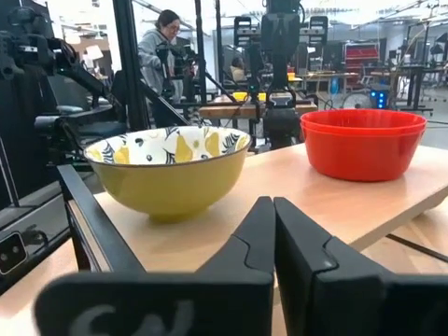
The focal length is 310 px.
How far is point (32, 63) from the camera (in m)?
0.65
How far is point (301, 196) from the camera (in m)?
0.26
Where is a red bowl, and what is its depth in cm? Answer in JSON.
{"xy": [351, 158], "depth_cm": 27.2}
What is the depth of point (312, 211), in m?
0.23
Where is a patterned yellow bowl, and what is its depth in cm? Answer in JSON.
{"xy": [166, 169], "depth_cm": 17.1}
